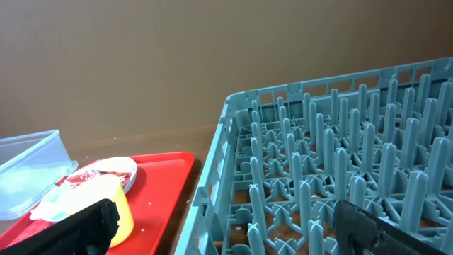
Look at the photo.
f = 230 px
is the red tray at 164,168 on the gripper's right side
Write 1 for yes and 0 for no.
0
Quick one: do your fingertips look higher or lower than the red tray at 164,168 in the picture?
Lower.
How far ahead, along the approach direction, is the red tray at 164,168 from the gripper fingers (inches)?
Approximately 13.1 in.
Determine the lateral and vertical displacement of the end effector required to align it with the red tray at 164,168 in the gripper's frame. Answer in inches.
Left 5.1 in, down 8.3 in.
